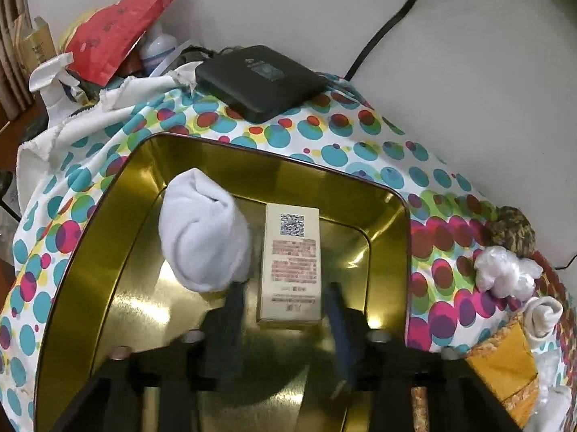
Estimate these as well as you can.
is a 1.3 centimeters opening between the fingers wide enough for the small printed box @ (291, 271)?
no
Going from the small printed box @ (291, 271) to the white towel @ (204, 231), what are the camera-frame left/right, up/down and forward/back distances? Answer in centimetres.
left: 3.6 centimeters, up: 2.0 centimeters, back: 1.8 centimeters
